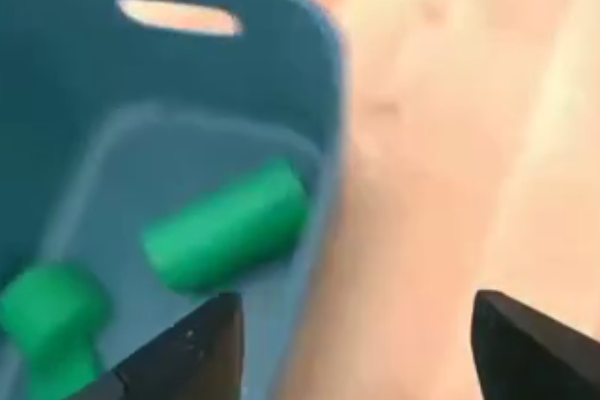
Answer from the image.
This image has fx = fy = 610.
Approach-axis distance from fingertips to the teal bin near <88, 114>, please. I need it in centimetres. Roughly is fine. 17 centimetres.
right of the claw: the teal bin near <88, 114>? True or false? False.
